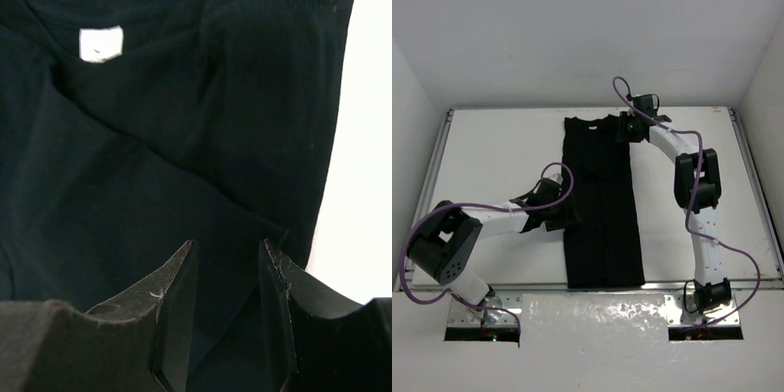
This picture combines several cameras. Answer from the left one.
Query: Let's figure out how wide the white neck label seen at (101, 42) is. In metres, please. No need to be exact.
Result: About 0.02 metres.
